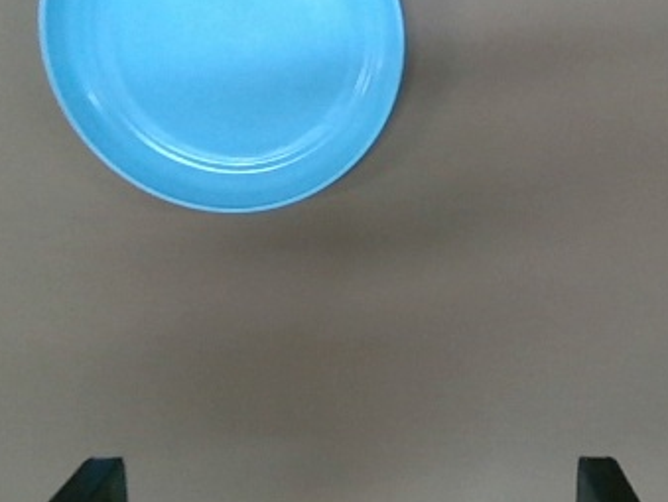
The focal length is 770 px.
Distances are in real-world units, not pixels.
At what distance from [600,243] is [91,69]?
329 millimetres

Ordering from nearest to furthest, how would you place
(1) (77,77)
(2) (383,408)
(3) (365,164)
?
(1) (77,77), (3) (365,164), (2) (383,408)

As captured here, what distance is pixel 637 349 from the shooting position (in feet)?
1.701

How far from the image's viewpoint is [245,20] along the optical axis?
0.431 m

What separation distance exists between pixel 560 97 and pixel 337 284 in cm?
18.4

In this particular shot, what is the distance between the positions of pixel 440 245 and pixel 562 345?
0.378 ft

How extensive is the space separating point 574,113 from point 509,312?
140 mm

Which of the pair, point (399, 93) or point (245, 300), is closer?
point (399, 93)

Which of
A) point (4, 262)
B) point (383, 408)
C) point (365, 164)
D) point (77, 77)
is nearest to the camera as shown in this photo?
point (77, 77)

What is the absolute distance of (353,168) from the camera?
18.46 inches

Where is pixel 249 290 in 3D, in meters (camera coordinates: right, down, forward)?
(-0.053, 0.024, 0.505)

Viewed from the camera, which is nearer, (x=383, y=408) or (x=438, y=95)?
(x=438, y=95)

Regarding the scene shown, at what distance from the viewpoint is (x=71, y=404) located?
543mm

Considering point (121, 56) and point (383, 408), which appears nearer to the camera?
point (121, 56)

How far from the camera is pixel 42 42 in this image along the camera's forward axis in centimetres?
41.7

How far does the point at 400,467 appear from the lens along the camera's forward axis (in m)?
0.561

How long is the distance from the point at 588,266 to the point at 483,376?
4.14 inches

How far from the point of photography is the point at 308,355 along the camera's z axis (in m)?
0.524

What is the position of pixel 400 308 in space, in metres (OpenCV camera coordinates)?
(0.045, 0.037, 0.508)

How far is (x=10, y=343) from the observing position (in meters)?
0.524

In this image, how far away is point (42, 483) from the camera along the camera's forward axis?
0.570 meters

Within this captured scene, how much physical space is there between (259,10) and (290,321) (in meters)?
0.202

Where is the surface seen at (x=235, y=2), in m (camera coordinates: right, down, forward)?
(-0.055, -0.140, 0.427)
